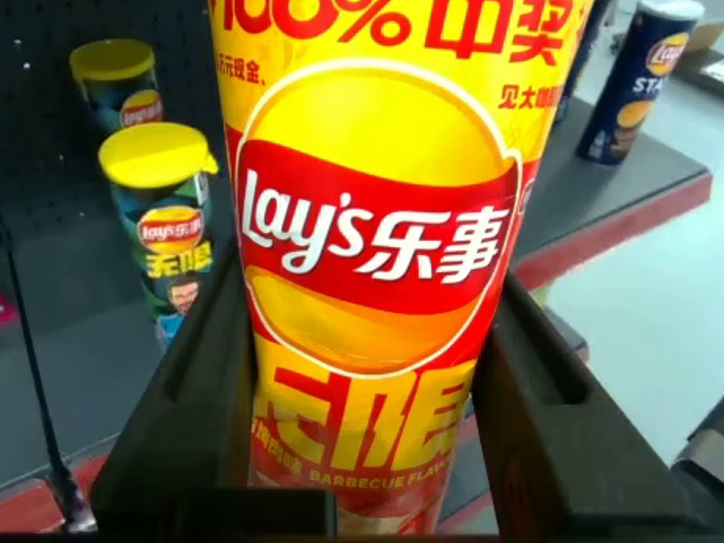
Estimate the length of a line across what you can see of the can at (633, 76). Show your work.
Physical size ≈ 6.4 cm
Edges: (614, 67), (660, 90)
Apparent size = √((660 − 614)² + (90 − 67)²) = 51 px
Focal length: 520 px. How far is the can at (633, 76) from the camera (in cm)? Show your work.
Depth = focal length × physical size ÷ apparent size = 520 × 6.4 ÷ 51 = 65.3 cm
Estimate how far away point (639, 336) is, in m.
1.761
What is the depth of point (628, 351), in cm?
171.0
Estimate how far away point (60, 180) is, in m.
0.554
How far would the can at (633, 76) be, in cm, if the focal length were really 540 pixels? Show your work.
Depth = focal length × physical size ÷ apparent size = 540 × 6.4 ÷ 51 = 67.8 cm
